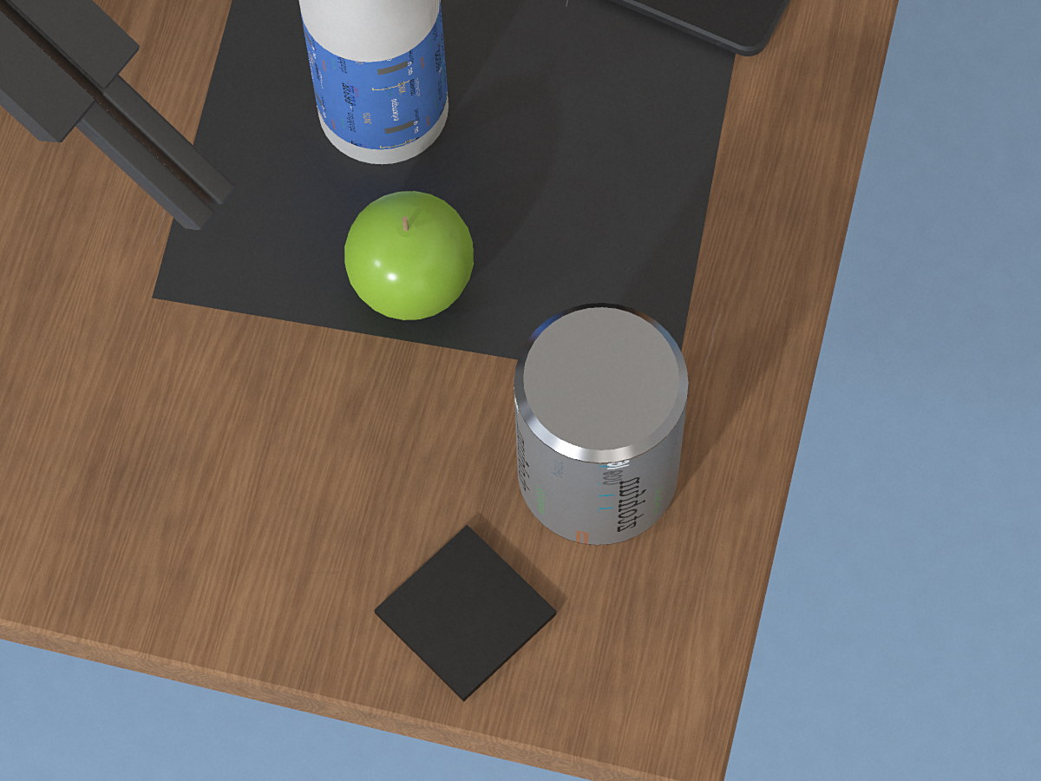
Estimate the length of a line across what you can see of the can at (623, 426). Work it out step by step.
Real span: about 7.2 cm
Endpoints: (515, 414), (682, 433)
Span in the image = sqrt((682 - 515)^2 + (433 - 414)^2) = 168 px
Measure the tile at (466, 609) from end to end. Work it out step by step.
Real span: about 5.9 cm
Endpoints: (419, 657), (510, 566)
Span in the image = sqrt((510 - 419)^2 + (657 - 566)^2) = 129 px
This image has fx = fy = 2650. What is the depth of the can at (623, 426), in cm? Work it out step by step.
Distance from the camera = focal length * real span / span in the image = 2650 * 7.2 / 168 = 113.6 cm
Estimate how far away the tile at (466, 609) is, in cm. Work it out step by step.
Distance from the camera = focal length * real span / span in the image = 2650 * 5.9 / 129 = 121.2 cm
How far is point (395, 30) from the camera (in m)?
1.181
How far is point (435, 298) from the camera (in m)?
1.218
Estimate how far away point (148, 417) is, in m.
1.236
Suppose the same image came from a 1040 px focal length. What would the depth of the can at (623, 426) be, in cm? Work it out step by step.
Distance from the camera = focal length * real span / span in the image = 1040 * 7.2 / 168 = 44.6 cm
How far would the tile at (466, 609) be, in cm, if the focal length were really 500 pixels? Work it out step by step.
Distance from the camera = focal length * real span / span in the image = 500 * 5.9 / 129 = 22.9 cm
